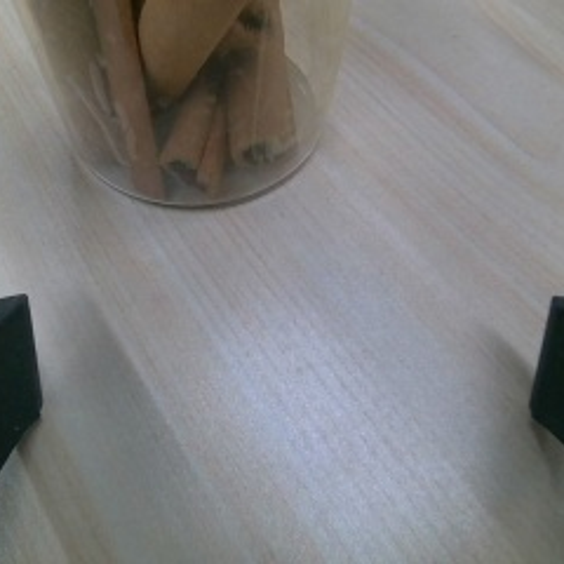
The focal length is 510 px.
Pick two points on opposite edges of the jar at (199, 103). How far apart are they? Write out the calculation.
True size ≈ 5.8 cm
Edges: (59, 103), (327, 103)
Size in pixels = 327 − 59 = 268 px
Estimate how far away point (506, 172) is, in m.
0.12
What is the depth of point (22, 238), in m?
0.11
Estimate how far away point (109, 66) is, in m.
0.09
